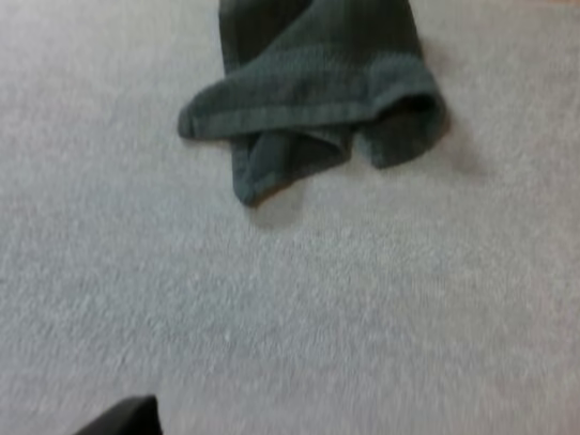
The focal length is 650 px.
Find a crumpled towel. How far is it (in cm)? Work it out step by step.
Pixel: (316, 92)
Edge pixels: (178, 119), (422, 51)
Size in the image = sqrt((422 - 178)^2 + (119 - 51)^2) = 253 px
Actual size: about 19.7 cm
Depth = focal length * actual size / size in the image = 650 * 19.7 / 253 = 50.6 cm
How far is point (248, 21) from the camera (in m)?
0.52
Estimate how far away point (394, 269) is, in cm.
44.3
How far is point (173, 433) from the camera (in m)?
0.39
